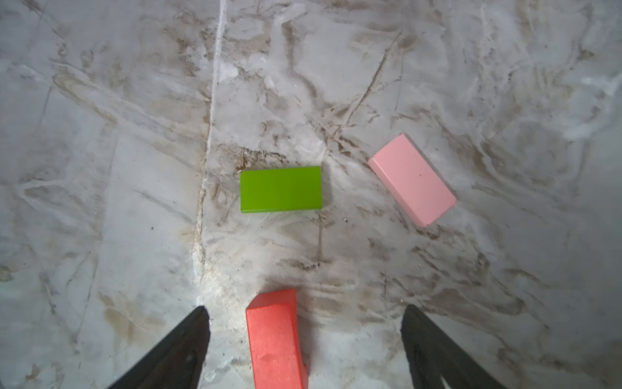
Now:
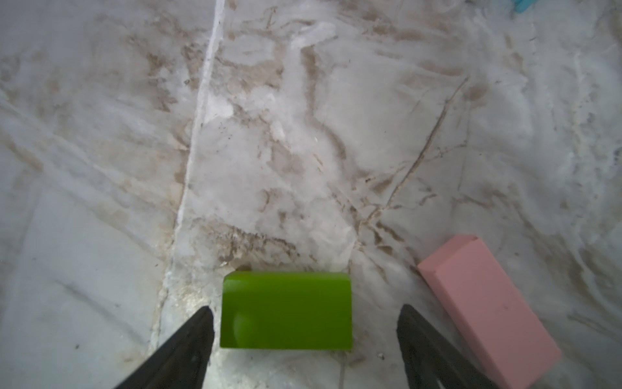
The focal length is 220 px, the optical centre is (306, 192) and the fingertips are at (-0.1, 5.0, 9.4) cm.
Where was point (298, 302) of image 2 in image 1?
[286, 181]
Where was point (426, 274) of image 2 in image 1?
[372, 165]
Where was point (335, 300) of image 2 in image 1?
[310, 178]
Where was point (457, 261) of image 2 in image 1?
[387, 149]
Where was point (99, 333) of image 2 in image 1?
[164, 219]
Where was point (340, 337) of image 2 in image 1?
[314, 199]
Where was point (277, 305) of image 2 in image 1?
[273, 184]
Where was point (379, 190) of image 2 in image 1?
[340, 115]
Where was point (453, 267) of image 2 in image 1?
[385, 155]
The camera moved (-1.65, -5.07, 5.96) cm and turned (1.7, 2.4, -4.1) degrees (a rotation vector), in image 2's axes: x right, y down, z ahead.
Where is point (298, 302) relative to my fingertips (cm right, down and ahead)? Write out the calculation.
Same point in image 1: (286, 181)
Lens distortion: small
Corrected for the turn = (286, 181) rotated by (-1.7, -2.4, 4.1) degrees = (277, 186)
Parallax in y = 186 − 302 = -116 px
Pixels from centre = 186 − 192 = -6 px
Depth = (focal length × move down − pixels from centre × move ahead) ÷ parallax = (220 × (-5.07) − (-6) × 5.96) ÷ (-116) = (-1115.4 − (-35.76)) ÷ (-116) = -1079.64 ÷ (-116) = 9.3 cm
Right of the camera ≈ -0.3 cm
Down from the camera ≈ 4.4 cm
Offset = (right, down, depth) − fingertips = (-0.3, 4.4, 9.3) − (-0.1, 5.0, 9.4) = (-0.2, -0.6, -0.1) cm
Between the fingers? yes
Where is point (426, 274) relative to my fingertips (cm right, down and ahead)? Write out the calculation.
Same point in image 1: (372, 165)
Lens distortion: small, but non-square pixels can throw off triangulation
Depth ≈ 11.0 cm
Right of the camera ≈ 6.0 cm
Down from the camera ≈ 3.8 cm
Offset = (right, down, depth) − fingertips = (6.0, 3.8, 11.0) − (-0.1, 5.0, 9.4) = (6.1, -1.2, 1.6) cm
Between the fingers? no
